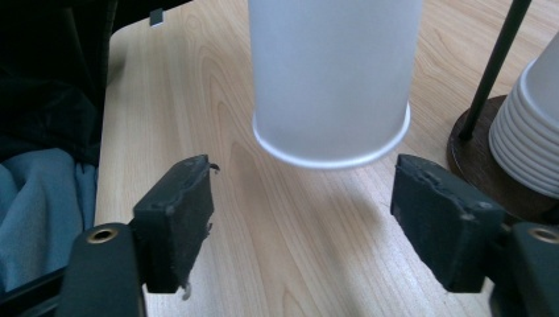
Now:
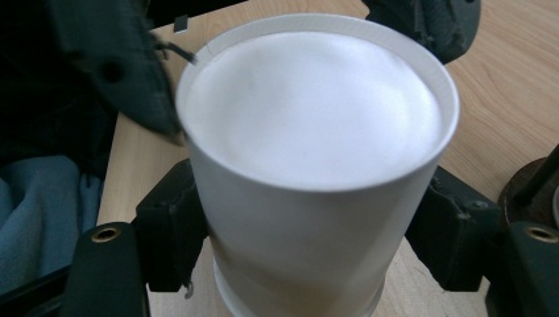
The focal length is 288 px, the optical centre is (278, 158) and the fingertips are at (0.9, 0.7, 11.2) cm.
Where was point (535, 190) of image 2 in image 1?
[474, 123]
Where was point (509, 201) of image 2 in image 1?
[455, 139]
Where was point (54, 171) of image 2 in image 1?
[50, 162]
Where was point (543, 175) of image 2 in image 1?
[478, 101]
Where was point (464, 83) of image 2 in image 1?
[419, 48]
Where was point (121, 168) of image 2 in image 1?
[114, 153]
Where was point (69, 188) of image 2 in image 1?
[66, 177]
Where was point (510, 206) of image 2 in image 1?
[456, 143]
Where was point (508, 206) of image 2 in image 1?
[454, 144]
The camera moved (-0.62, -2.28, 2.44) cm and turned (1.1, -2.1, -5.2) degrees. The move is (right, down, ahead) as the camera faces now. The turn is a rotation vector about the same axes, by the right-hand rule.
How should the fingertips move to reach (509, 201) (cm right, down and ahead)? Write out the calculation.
Same point in image 1: (455, 139)
Lens distortion: small
Without the rotation = (455, 139) rotated by (-1.1, 2.1, 5.2) degrees = (471, 161)
Parallax in y = 161 - 201 = -40 px
Pixels from centre = 161 - 158 = 3 px
Depth = (focal length · move down - pixels from centre · move ahead) / parallax = (288 · (-2.28) - 3 · 2.44) / (-40) = (-656.64 - 7.32) / (-40) = -663.96 / (-40) = 16.6 cm
Right of the camera ≈ 13.5 cm
Down from the camera ≈ 2.5 cm
Offset = (right, down, depth) - fingertips = (13.5, 2.5, 16.6) - (0.9, 0.7, 11.2) = (12.6, 1.8, 5.4) cm
Is that point where the fingertips would close? no
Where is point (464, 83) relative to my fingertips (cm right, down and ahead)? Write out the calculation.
Same point in image 1: (419, 48)
Lens distortion: small
Without the rotation = (419, 48) rotated by (-1.1, 2.1, 5.2) degrees = (441, 66)
Parallax in x = 441 - 464 = -23 px
Pixels from centre = 441 - 278 = 163 px
Depth = (focal length · move right - pixels from centre · move ahead) / parallax = (288 · (-0.62) - 163 · 2.44) / (-23) = (-178.56 - 397.72) / (-23) = -576.28 / (-23) = 25.1 cm
Right of the camera ≈ 16.4 cm
Down from the camera ≈ -6.6 cm
Offset = (right, down, depth) - fingertips = (16.4, -6.6, 25.1) - (0.9, 0.7, 11.2) = (15.5, -7.3, 13.9) cm
Is that point where the fingertips would close? no
